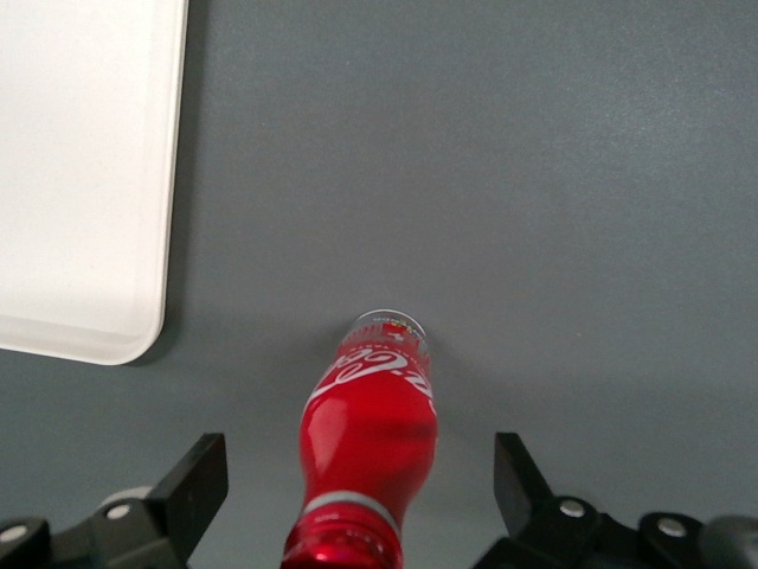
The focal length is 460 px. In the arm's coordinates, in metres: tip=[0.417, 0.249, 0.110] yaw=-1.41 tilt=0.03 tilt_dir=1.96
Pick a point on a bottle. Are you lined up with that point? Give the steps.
Bottle: pixel (368, 445)
Going straight down, the gripper lands at: (356, 441)
Gap right in the image ≈ 0.006 m
Gap up in the image ≈ 0.006 m
Image right, in the arm's axes = (cos(yaw), sin(yaw)) = (cos(-1.41), sin(-1.41)) = (0.160, -0.987)
Image up, in the arm's axes = (-sin(yaw), cos(yaw)) = (0.987, 0.160)
Move = gap right · image right + gap up · image up = 0.006 · (0.160, -0.987) + 0.006 · (0.987, 0.160) = (0.007, -0.005) m
Goal = tip + move = (0.417, 0.249) + (0.007, -0.005) = (0.424, 0.244) m
Distance to move = √(0.007² + (-0.005)²) = 0.009 m
Lined up (within 0.02 m)? 0.009 < 0.02, so yes
